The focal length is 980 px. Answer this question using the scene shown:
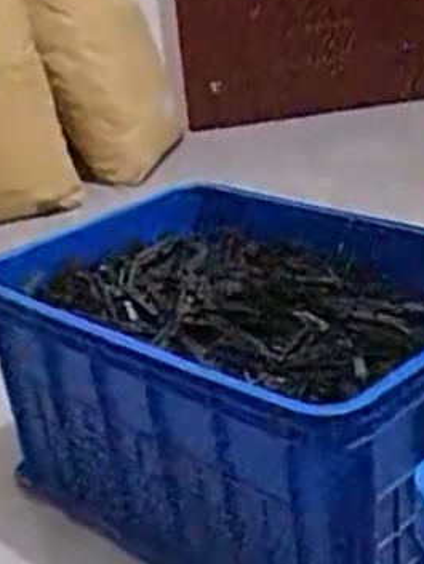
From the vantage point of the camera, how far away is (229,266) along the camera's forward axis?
1153 millimetres

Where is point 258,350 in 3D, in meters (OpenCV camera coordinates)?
(0.051, 0.077, 1.080)

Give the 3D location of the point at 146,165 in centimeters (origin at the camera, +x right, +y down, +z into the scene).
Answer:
(-13.4, -23.4, 203.9)

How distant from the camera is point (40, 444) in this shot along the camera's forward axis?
3.710 feet

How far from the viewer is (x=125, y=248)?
1195 mm

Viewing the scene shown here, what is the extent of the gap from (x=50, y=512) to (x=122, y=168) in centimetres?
102.4

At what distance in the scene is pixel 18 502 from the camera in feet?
3.89

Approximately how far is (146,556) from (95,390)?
0.664 feet

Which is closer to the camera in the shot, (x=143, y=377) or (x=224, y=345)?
(x=143, y=377)

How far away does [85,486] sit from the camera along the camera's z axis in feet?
3.61

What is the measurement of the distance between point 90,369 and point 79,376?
22mm

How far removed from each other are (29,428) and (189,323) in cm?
23.1

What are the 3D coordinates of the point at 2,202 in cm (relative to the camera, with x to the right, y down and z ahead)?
(-43.4, -16.2, 205.6)

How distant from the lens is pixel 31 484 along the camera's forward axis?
1.18 m

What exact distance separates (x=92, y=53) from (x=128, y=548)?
1223 millimetres

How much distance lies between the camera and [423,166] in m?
1.37

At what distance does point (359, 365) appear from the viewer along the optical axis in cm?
103.7

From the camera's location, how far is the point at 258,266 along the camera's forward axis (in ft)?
3.80

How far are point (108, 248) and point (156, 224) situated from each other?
0.214 feet
